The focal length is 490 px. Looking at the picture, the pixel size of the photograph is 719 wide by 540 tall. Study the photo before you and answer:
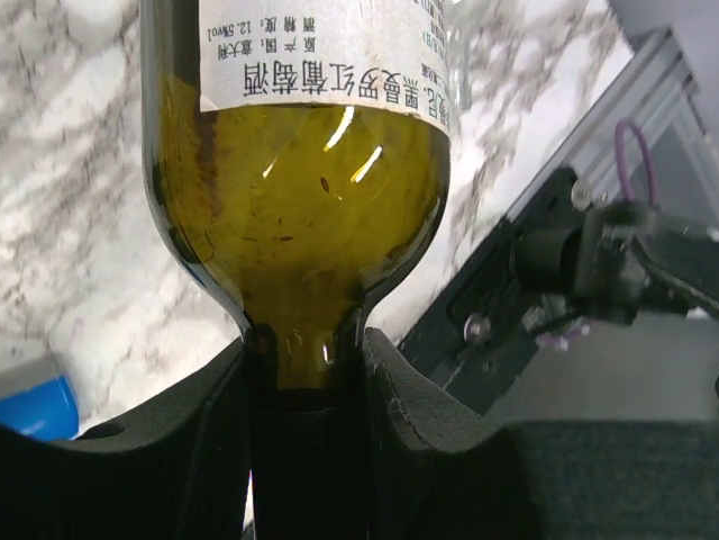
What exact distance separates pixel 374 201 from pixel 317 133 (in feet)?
0.061

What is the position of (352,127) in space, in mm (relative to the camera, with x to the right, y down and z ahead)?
(-2, -28, 95)

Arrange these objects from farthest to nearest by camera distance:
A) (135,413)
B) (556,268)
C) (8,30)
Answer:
1. (556,268)
2. (8,30)
3. (135,413)

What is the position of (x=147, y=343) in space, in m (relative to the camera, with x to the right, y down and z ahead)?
(-0.143, 0.050, 0.319)

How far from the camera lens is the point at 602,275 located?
35.3 centimetres

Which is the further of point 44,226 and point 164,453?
point 44,226

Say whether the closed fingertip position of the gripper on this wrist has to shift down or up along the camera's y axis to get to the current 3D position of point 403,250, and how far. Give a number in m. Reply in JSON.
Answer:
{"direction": "up", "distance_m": 0.025}

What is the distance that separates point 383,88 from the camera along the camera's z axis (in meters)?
0.097

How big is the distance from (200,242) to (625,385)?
1.928ft

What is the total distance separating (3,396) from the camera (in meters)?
0.263

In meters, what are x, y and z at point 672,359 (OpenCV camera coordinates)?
(0.377, 0.108, 0.602)

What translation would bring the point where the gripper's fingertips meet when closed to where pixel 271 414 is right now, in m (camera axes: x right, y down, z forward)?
(-0.005, 0.012, -0.041)

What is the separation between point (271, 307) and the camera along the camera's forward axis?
105 mm

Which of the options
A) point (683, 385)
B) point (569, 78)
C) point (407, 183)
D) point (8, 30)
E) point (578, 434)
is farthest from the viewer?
point (683, 385)

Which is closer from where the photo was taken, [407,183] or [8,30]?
[407,183]

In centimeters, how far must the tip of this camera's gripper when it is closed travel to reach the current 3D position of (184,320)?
21.1

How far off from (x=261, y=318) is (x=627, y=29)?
0.621 m

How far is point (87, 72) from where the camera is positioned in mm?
290

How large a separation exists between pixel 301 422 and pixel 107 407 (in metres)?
0.262

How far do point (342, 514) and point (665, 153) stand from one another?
604 millimetres

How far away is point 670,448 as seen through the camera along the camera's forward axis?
1.33 inches

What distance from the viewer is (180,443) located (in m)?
0.066

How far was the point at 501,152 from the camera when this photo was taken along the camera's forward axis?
454 mm

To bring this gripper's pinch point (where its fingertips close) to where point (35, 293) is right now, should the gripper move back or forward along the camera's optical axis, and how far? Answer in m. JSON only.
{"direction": "forward", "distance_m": 0.137}

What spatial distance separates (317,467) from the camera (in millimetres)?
106

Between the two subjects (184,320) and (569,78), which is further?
(569,78)
